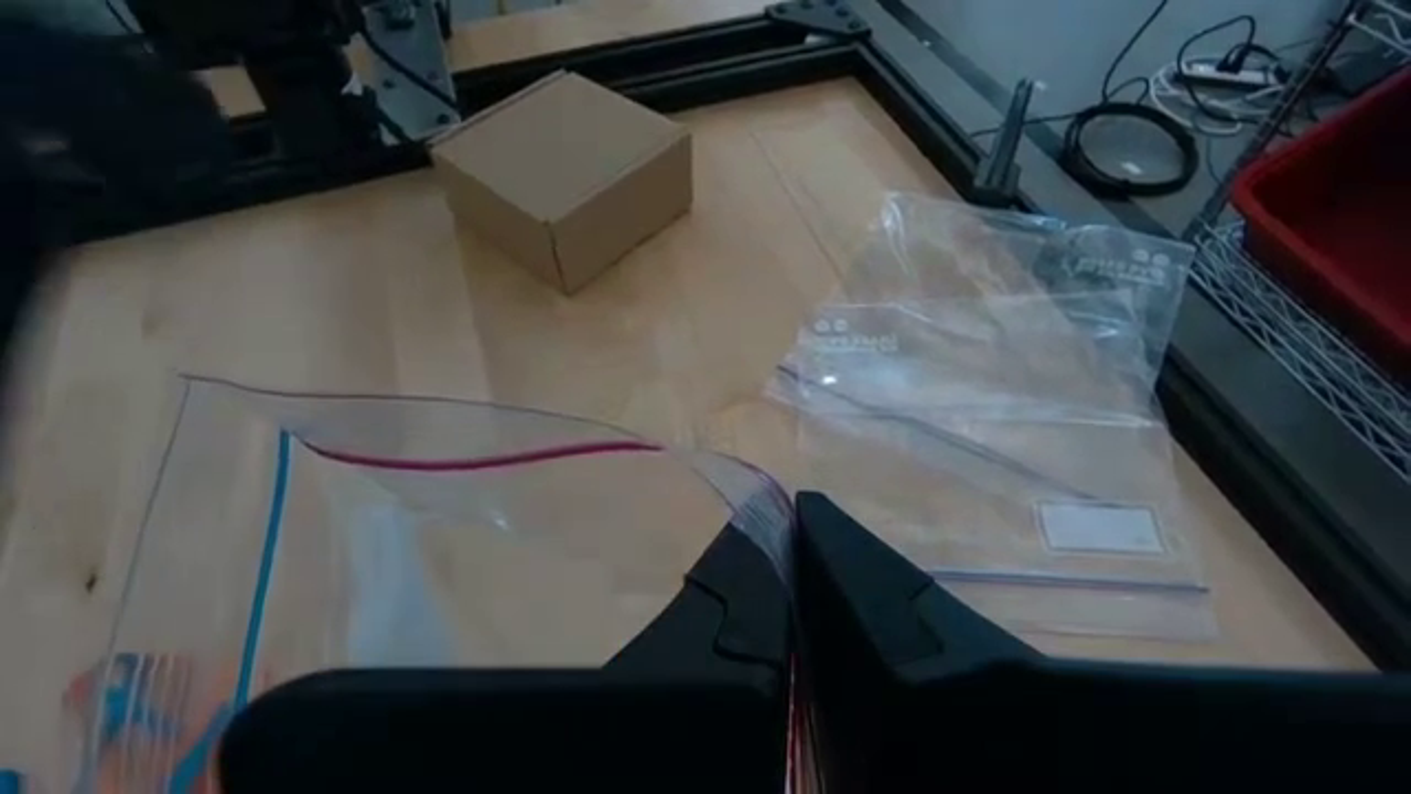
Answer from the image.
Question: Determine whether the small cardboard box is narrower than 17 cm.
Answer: yes

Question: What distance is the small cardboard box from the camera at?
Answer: 38.0 cm

